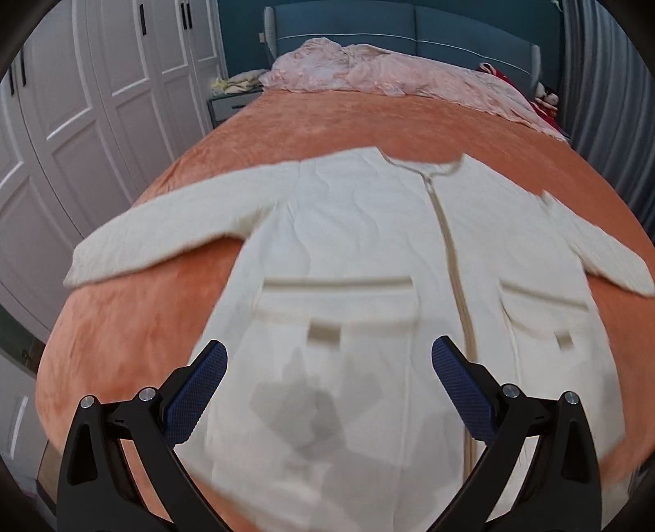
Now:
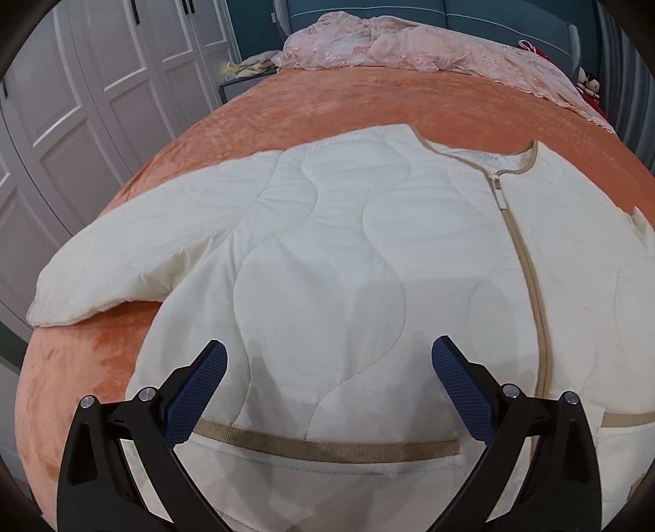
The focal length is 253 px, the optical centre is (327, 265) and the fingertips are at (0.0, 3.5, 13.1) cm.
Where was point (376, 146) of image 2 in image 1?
[357, 161]
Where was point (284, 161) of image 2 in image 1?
[303, 169]
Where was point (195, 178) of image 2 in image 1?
[231, 177]
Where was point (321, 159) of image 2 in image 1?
[328, 169]
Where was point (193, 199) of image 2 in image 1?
[234, 193]
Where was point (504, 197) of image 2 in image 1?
[433, 187]
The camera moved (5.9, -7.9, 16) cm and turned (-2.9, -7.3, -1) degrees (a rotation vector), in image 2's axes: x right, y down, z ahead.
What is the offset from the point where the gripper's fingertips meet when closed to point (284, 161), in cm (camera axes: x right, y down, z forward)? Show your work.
Match in image 1: (303, 169)
Lens distortion: small
With the camera's turn undone = (303, 169) rotated by (2.9, 7.3, 1) degrees = (337, 154)
Shift in x = 337 - 284 = 53 px
Pixels from centre = 337 - 327 = 10 px
Depth = (focal length * move right - pixels from centre * move ahead) / shift = (253 * 5.9 - 10 * 16) / 53 = (1492.7 - 160) / 53 = 1332.7 / 53 = 25.1 cm
Right of the camera ≈ -4.6 cm
Down from the camera ≈ -11.1 cm
From the fingertips = (right, down, depth) - fingertips = (-4.6, -11.1, 25.1) - (0.0, 3.5, 13.1) = (-4.6, -14.6, 12.0) cm
Between the fingers? no
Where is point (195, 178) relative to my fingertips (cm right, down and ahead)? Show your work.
Match in image 1: (231, 177)
Lens distortion: too large to triangulate
Estimated depth ≈ 24.6 cm
Right of the camera ≈ -15.1 cm
Down from the camera ≈ -9.9 cm
From the fingertips = (right, down, depth) - fingertips = (-15.1, -9.9, 24.6) - (0.0, 3.5, 13.1) = (-15.1, -13.4, 11.5) cm
Between the fingers? no
